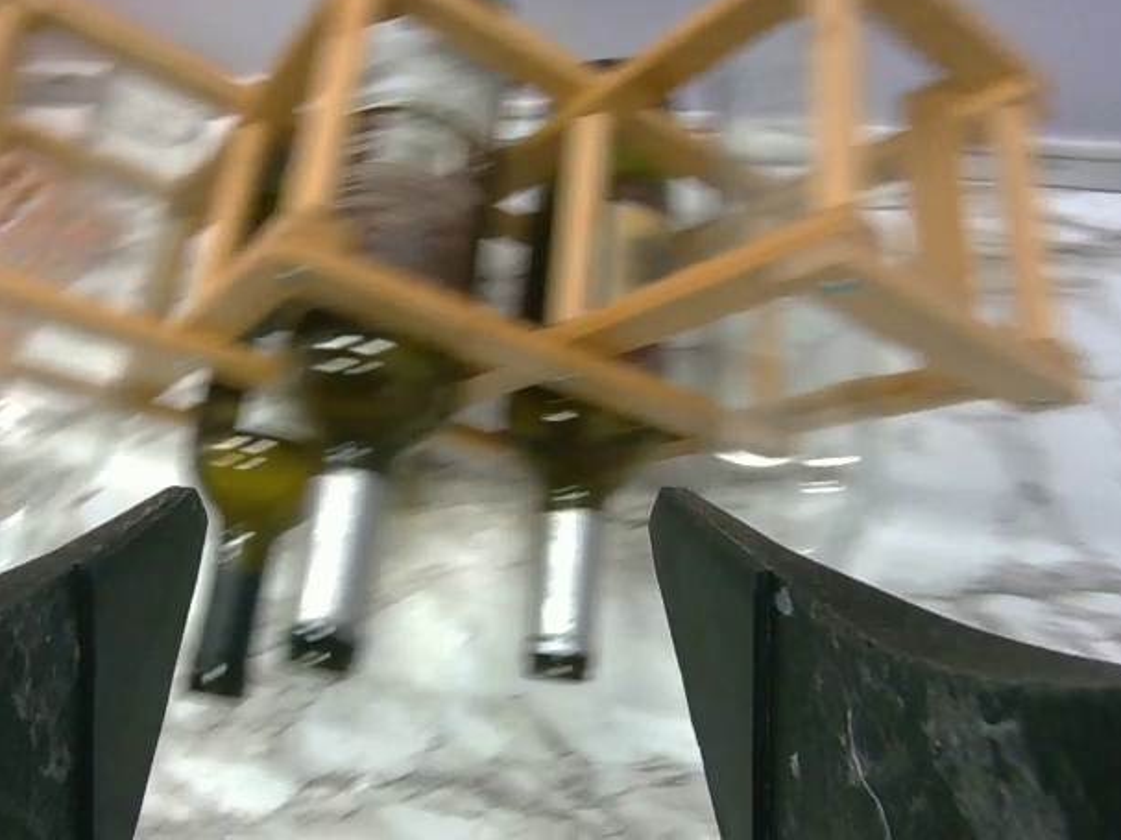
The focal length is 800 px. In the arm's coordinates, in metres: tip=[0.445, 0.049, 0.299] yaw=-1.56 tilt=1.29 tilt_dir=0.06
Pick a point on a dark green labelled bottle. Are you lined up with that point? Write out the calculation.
Dark green labelled bottle: pixel (375, 379)
Going straight down, the gripper lands at: (544, 637)
Offset right in the image ~ -0.046 m
Offset up in the image ~ 0.081 m
Image right, in the arm's axes = (cos(yaw), sin(yaw)) = (cos(-1.56), sin(-1.56)) = (0.011, -1.000)
Image up, in the arm's axes = (-sin(yaw), cos(yaw)) = (1.000, 0.011)
Move = offset right * image right + offset up * image up = -0.046 * (0.011, -1.000) + 0.081 * (1.000, 0.011) = (0.080, 0.047) m
Goal = tip + move = (0.445, 0.049) + (0.080, 0.047) = (0.525, 0.096) m
Length of the move = sqrt(0.080**2 + 0.047**2) = 0.093 m
Lined up (within 0.02 m)? 0.093 >= 0.02, so no
